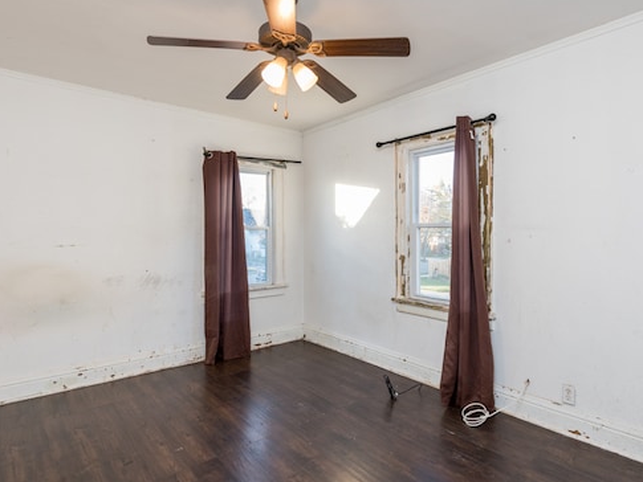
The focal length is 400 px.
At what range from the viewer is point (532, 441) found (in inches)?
95.4

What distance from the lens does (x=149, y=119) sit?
12.6ft

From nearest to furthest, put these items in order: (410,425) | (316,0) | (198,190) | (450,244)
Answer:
(316,0), (410,425), (450,244), (198,190)

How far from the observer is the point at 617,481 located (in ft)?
6.59

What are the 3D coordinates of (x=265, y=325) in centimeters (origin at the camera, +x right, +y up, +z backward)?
(-62, -95, -462)

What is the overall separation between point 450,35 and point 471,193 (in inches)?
42.5

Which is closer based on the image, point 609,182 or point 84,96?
point 609,182

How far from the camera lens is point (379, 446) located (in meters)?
2.44

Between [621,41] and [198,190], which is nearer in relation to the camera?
[621,41]

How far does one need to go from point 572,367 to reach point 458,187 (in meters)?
1.42

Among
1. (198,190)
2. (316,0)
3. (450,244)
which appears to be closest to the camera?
(316,0)

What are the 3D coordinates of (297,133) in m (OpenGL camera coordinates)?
(-0.28, 1.30, -4.84)

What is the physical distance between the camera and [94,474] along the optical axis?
2.26 meters

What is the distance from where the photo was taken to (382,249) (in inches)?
152

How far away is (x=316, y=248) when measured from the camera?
4702mm

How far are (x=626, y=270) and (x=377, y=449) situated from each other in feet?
5.94

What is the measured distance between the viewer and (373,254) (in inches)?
156

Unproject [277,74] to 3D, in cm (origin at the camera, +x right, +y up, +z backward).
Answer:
(-21, 81, -196)

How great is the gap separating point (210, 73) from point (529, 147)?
7.91ft

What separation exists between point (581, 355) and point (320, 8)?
2.59 metres

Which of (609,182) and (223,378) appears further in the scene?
(223,378)

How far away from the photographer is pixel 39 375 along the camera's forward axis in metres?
3.35

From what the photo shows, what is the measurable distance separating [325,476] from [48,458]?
162cm
